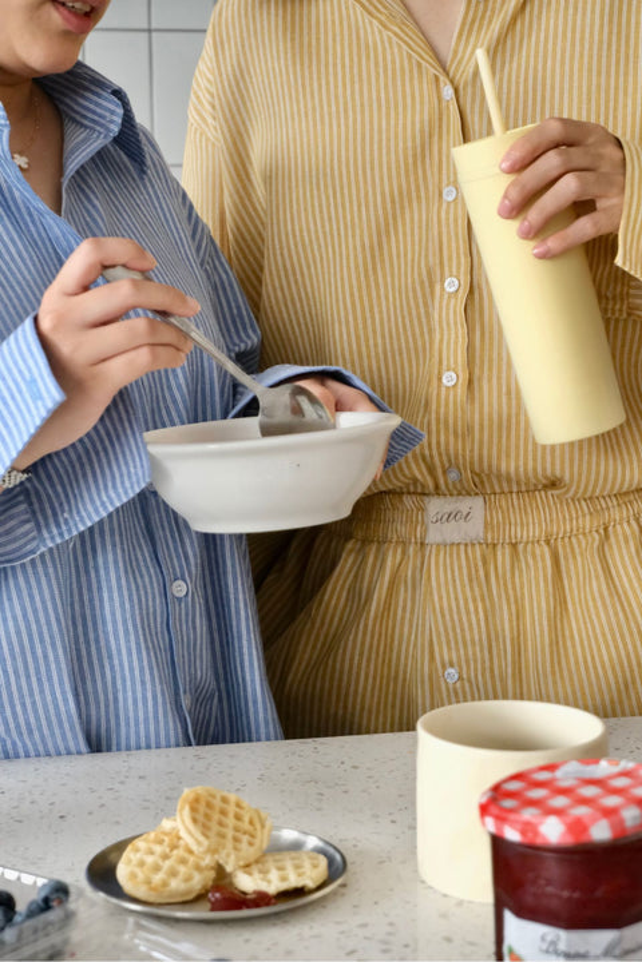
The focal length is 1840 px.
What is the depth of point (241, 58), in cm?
173.1
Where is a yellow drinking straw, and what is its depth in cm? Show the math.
Pixel: (490, 91)
Endpoints: (480, 47), (499, 134)
Apparent span = sqrt((499 - 480)^2 + (134 - 47)^2) = 89 px
Actual span ≈ 6.7 cm
Depth = focal length * actual span / apparent span = 1840 * 6.7 / 89 = 138.5 cm
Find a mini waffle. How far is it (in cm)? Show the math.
Pixel: (162, 869)
Endpoints: (119, 859), (213, 878)
Apparent span = sqrt((213 - 119)^2 + (878 - 859)^2) = 96 px
Actual span ≈ 5.6 cm
Depth = focal length * actual span / apparent span = 1840 * 5.6 / 96 = 107.3 cm
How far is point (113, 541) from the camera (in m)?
1.46
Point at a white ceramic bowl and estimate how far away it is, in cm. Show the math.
Pixel: (265, 470)
Endpoints: (153, 481), (380, 460)
Apparent span = sqrt((380 - 153)^2 + (481 - 460)^2) = 228 px
Actual span ≈ 15.8 cm
Depth = focal length * actual span / apparent span = 1840 * 15.8 / 228 = 127.5 cm
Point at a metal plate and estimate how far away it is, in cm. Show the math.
Pixel: (201, 906)
Endpoints: (96, 890), (345, 869)
Apparent span = sqrt((345 - 96)^2 + (890 - 869)^2) = 250 px
Actual span ≈ 15.2 cm
Depth = focal length * actual span / apparent span = 1840 * 15.2 / 250 = 111.9 cm
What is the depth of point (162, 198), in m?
1.58
